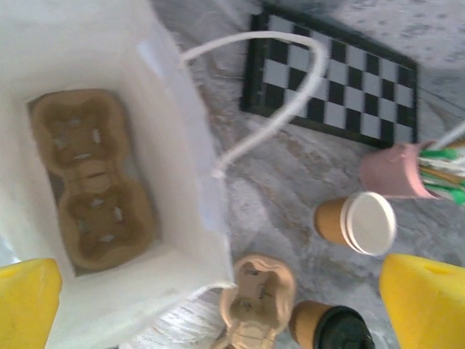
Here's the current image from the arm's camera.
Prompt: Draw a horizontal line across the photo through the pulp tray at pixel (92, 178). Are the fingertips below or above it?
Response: Below

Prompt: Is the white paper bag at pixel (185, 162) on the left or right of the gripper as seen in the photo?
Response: Left

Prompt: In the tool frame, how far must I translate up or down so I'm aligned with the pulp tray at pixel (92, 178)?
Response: Down by 11.8 cm

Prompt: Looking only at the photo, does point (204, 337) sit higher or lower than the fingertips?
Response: Lower

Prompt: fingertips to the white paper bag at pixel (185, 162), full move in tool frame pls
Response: Left by 2.7 cm / down by 4.9 cm / forward by 16.8 cm

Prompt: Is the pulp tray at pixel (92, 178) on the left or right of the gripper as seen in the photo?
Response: Left

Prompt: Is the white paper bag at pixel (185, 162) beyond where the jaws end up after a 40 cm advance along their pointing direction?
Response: Nope

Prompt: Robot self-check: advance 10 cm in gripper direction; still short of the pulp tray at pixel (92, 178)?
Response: Yep

